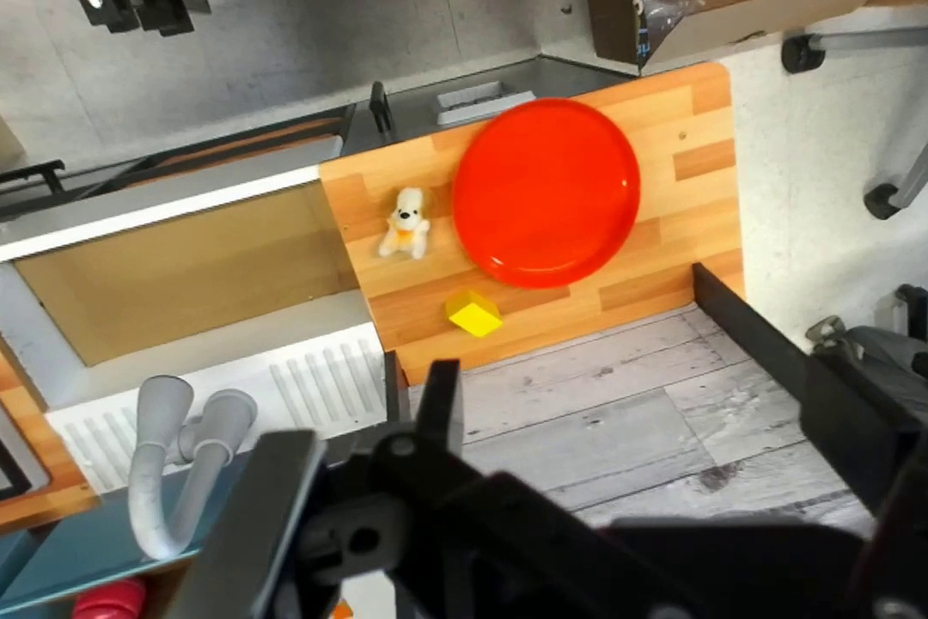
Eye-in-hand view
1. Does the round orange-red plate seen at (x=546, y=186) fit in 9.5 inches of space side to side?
Yep.
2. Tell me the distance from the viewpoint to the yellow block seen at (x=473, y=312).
58.6 centimeters.
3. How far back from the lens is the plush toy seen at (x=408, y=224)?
56.2 centimeters.
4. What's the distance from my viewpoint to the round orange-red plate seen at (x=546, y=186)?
59.7 centimeters.
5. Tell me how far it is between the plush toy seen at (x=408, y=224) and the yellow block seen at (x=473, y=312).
9.9 centimeters.
